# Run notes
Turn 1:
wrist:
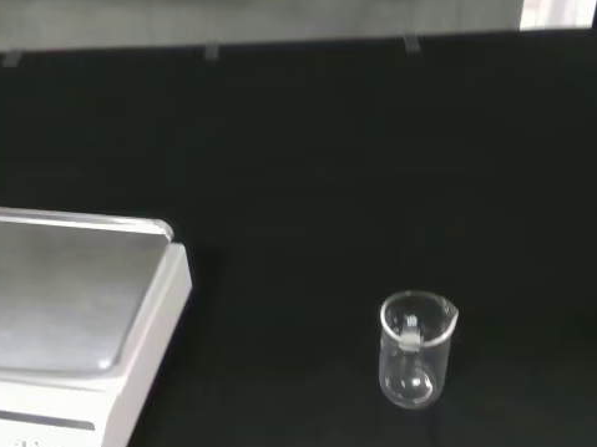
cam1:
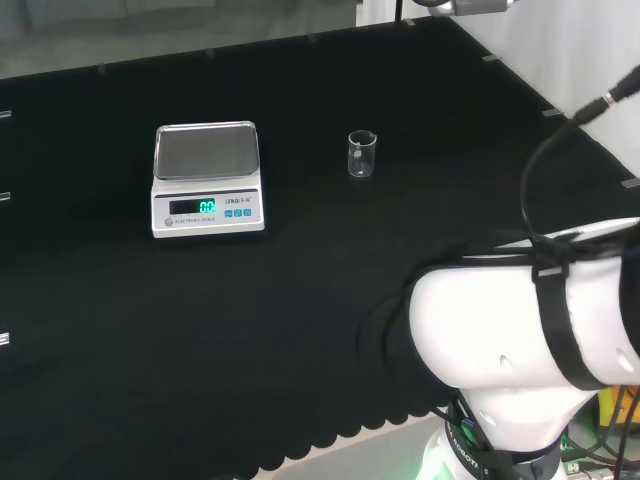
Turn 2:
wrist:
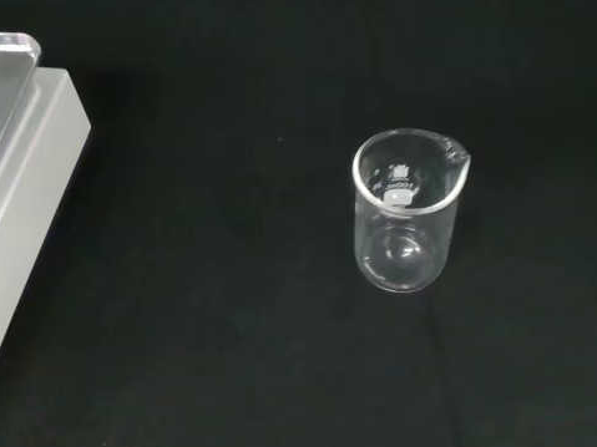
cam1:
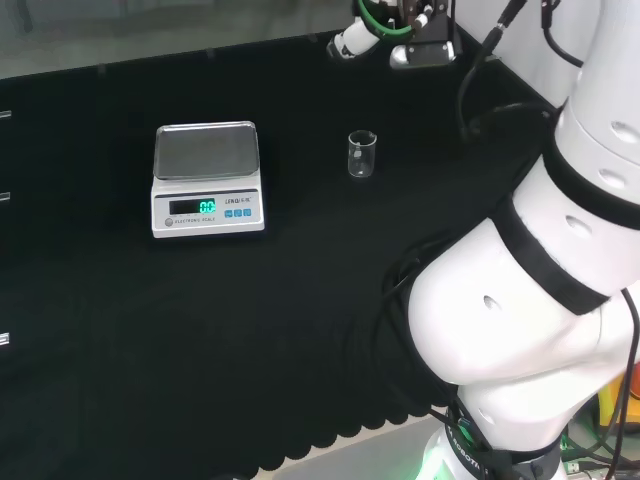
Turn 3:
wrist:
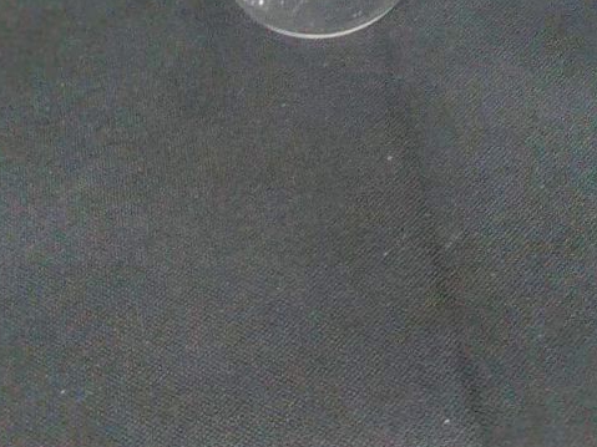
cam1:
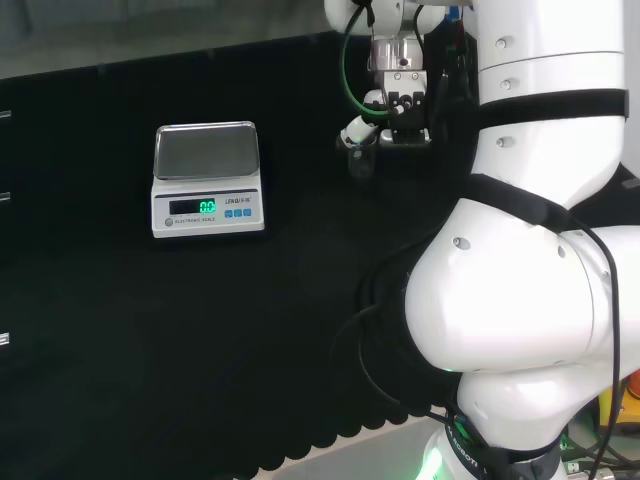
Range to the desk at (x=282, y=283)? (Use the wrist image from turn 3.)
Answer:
0.163 m.
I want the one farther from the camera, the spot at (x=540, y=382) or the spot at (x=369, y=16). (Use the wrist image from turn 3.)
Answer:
The spot at (x=369, y=16).
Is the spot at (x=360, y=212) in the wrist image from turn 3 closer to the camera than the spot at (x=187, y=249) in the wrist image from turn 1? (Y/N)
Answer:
Y.
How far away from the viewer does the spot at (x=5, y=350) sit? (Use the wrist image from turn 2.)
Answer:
0.395 m.
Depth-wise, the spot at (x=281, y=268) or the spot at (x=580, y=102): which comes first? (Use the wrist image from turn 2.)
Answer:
The spot at (x=281, y=268).
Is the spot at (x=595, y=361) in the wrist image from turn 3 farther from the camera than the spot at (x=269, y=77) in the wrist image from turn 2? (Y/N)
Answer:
N.
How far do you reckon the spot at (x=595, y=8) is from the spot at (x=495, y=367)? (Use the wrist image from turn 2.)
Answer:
0.297 m.
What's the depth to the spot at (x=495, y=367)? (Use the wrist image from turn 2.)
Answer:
0.381 m.
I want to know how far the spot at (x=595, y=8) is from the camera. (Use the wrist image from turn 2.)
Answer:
0.538 m.
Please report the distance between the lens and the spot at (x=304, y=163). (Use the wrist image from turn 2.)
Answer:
0.462 m.
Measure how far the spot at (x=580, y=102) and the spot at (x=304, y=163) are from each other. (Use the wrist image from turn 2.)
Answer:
0.182 m.
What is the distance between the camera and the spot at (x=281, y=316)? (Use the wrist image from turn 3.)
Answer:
0.160 m.
